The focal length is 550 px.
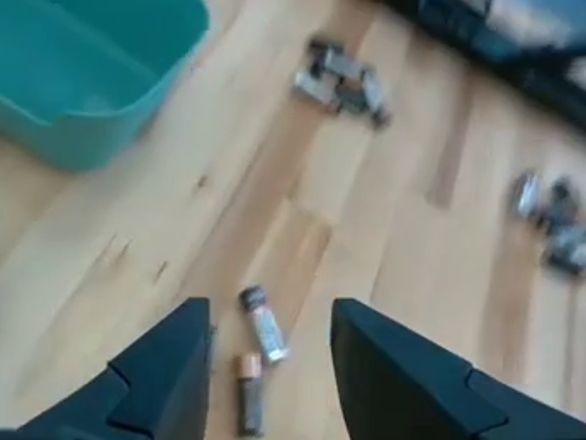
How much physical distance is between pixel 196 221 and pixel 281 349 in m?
0.10

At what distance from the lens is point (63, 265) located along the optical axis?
1.027 ft

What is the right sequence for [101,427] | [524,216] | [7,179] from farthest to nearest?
[524,216] → [7,179] → [101,427]

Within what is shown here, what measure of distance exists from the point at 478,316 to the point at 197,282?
225mm

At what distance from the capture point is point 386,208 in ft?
1.50

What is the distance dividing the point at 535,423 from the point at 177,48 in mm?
367

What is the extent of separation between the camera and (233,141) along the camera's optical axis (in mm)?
420

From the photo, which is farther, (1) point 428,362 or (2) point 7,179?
(2) point 7,179

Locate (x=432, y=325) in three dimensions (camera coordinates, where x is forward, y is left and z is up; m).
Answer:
(0.418, -0.100, -0.078)

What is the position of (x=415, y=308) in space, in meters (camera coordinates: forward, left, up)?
(0.418, -0.088, -0.065)

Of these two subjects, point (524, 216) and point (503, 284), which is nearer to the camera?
point (503, 284)

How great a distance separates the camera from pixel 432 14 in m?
0.60

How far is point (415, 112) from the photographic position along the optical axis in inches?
21.03

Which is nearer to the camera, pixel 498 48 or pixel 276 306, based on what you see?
pixel 276 306

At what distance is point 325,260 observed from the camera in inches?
15.86

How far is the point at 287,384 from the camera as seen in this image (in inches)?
13.47

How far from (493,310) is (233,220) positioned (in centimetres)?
22.1

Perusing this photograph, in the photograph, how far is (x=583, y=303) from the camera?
19.93 inches

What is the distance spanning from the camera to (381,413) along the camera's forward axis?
0.269ft

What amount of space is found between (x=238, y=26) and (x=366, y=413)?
1.481ft

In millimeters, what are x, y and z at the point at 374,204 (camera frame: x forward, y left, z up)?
(452, -63, 12)

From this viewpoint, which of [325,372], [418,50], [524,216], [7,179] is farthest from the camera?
[418,50]

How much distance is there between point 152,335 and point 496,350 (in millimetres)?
399
